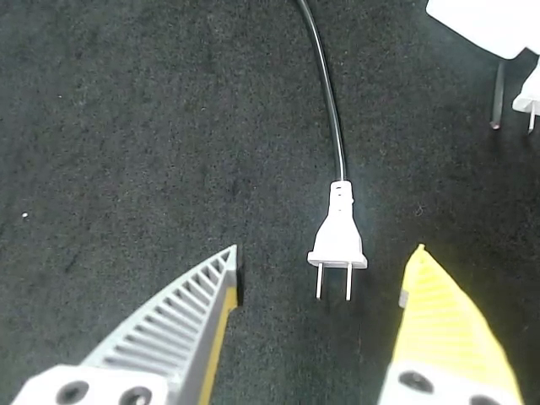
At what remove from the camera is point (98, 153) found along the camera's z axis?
19.4cm

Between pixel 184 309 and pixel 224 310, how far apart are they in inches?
0.58

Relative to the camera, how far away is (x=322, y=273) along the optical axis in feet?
0.573

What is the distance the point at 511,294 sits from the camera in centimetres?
16.8

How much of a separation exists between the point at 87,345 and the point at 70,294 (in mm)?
25

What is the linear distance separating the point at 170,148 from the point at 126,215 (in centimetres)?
4.0

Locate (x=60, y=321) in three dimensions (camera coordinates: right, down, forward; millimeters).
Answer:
(-93, 56, 179)

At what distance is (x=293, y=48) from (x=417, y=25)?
0.211 ft

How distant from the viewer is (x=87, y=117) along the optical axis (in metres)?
0.199

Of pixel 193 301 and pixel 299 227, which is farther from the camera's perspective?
pixel 299 227

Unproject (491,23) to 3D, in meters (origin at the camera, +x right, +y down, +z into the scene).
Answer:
(0.106, -0.081, 0.176)

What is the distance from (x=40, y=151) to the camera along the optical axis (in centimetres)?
19.7

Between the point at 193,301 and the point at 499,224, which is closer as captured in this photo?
the point at 193,301

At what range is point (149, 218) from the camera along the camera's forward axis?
0.186 meters

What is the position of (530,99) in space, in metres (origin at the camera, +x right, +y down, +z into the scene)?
(0.123, -0.046, 0.176)

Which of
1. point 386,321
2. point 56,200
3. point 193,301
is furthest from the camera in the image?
point 56,200

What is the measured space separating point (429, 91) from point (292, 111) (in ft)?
0.222

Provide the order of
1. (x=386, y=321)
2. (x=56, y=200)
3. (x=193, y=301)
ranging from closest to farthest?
(x=193, y=301), (x=386, y=321), (x=56, y=200)

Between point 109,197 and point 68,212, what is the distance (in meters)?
0.021

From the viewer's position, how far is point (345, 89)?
0.632 feet

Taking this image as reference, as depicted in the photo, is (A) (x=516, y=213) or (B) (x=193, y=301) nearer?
(B) (x=193, y=301)

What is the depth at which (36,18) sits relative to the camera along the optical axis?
21.4cm

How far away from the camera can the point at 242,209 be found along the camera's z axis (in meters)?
0.184
